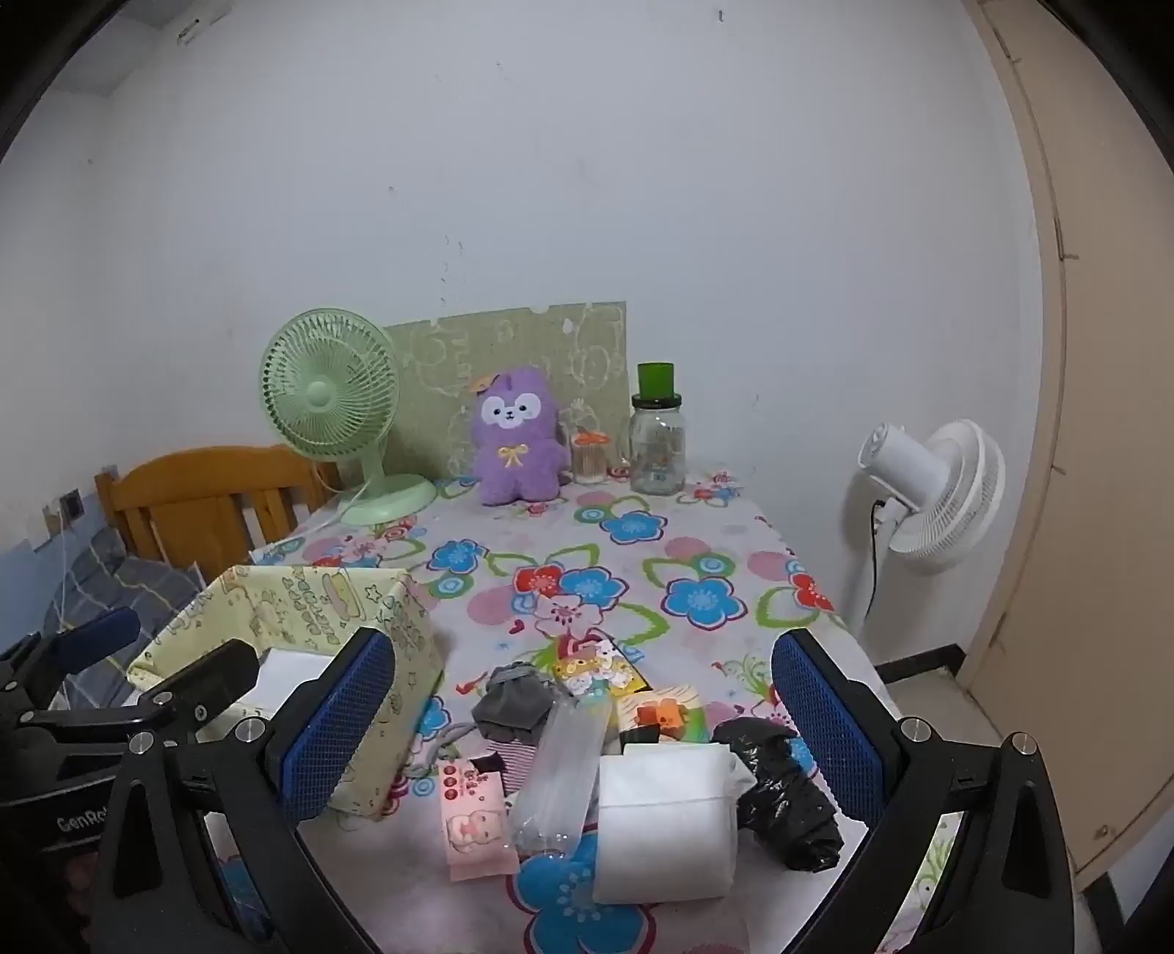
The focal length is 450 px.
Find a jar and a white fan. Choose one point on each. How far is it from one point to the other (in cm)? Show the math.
Jar: at (658, 422), depth ~ 62.8 cm
White fan: at (947, 481), depth ~ 57.9 cm
Gap in the image plane ~ 51.3 cm
Depth gap = 62.8 - 57.9 = 4.9 cm
Distance = sqrt(gap in the image plane**2 + depth gap**2) = sqrt(51.3**2 + 4.9**2) = 51.5 cm
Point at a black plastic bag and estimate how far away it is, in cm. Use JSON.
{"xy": [784, 809], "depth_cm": 18.0}
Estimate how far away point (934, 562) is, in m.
0.577
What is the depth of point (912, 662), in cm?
103.7
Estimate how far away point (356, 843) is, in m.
0.192
